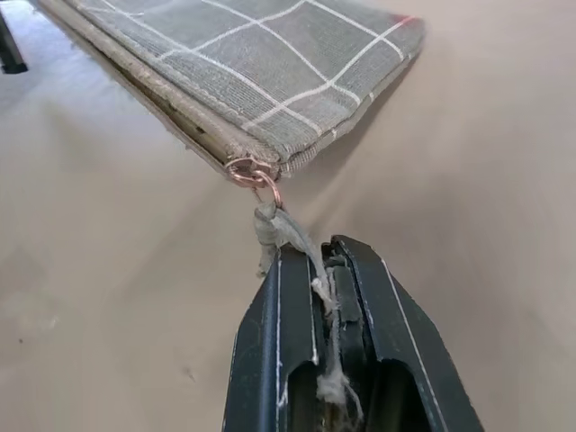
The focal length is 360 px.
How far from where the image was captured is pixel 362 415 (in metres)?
0.061

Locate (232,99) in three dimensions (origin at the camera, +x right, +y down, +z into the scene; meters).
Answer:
(-0.015, -0.036, 0.109)

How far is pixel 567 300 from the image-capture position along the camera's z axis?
0.328 feet

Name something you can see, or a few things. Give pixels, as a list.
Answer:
- copper ring (256,172)

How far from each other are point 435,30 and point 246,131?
0.413 feet

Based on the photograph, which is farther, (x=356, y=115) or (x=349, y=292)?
(x=356, y=115)

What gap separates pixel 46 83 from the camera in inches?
9.60

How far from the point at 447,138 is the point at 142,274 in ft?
0.443

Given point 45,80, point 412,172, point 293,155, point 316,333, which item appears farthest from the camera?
point 45,80

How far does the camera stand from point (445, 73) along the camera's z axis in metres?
0.153

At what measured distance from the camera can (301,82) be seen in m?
0.126

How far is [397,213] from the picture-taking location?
12.9 cm

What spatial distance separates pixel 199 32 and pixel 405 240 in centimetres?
11.0

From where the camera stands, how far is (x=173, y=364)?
125 millimetres

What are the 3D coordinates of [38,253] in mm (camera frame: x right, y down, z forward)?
(-121, 19, 174)

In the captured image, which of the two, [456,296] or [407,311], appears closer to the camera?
[407,311]

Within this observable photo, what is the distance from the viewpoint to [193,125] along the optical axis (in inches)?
4.11

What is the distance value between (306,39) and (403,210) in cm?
8.1
